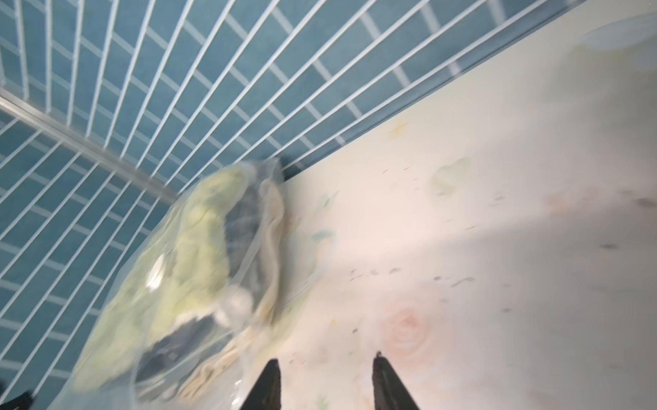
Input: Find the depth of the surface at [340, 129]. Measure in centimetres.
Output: around 50.7 centimetres
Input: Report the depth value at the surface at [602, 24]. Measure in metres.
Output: around 0.260 metres
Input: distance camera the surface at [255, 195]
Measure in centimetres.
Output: around 42.9 centimetres
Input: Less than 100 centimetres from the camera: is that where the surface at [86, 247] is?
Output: yes
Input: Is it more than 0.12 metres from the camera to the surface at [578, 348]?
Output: yes
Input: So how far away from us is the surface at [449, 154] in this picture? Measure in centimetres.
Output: around 30.2 centimetres
